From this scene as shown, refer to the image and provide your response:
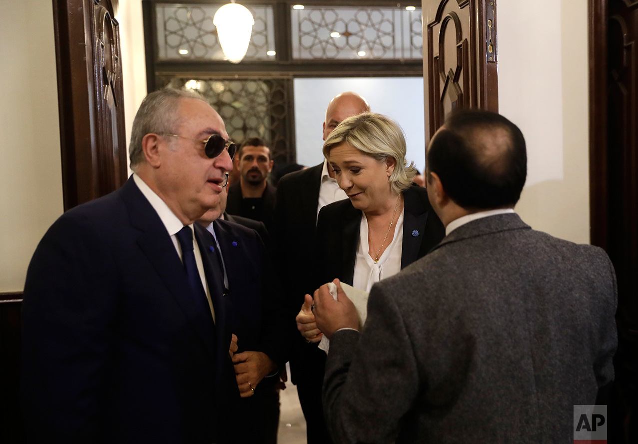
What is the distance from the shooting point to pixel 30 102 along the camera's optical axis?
240 cm

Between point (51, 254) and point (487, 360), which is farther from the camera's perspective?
point (51, 254)

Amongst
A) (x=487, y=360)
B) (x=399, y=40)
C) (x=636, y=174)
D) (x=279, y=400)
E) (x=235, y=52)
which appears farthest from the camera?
(x=399, y=40)

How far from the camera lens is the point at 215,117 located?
5.27ft

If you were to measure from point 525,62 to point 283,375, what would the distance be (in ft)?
7.22

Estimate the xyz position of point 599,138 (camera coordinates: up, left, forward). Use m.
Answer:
(0.39, -1.30, 2.37)

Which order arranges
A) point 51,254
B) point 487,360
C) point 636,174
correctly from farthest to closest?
1. point 636,174
2. point 51,254
3. point 487,360

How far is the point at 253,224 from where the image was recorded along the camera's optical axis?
118 inches

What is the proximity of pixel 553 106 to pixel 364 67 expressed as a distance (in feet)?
13.4

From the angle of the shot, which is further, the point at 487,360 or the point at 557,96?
the point at 557,96

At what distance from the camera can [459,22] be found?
8.66ft

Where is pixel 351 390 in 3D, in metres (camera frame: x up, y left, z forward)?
(-0.38, -0.07, 1.16)

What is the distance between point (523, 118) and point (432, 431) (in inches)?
71.8

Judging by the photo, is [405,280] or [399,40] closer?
[405,280]

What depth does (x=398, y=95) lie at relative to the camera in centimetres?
650

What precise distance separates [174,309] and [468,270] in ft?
2.61

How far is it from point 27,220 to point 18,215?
0.04m

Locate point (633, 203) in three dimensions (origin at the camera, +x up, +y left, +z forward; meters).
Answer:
(0.08, -1.39, 2.27)

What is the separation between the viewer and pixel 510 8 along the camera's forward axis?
246cm

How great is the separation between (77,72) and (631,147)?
2488 mm

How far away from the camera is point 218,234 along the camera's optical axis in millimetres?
1970

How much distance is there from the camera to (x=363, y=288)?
2020 millimetres

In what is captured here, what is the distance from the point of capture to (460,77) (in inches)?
105
